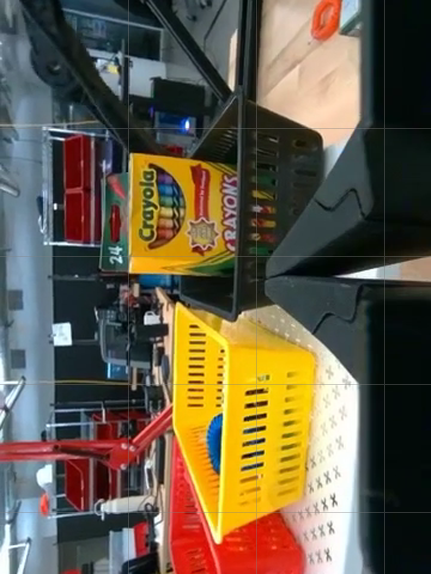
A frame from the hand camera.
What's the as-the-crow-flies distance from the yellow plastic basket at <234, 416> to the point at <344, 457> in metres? 0.06 metres.
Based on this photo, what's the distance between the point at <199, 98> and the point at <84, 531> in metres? 4.86 metres.
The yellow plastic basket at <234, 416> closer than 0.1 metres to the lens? No.
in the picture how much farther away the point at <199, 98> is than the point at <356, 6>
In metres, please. 3.29 metres.
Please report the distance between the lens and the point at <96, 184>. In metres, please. 4.17 metres.
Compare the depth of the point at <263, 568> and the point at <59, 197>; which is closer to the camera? The point at <263, 568>.
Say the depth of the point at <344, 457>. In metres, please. 0.19 metres.
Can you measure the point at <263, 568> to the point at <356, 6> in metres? 0.48 metres.
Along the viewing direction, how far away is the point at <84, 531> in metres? 4.35 metres.
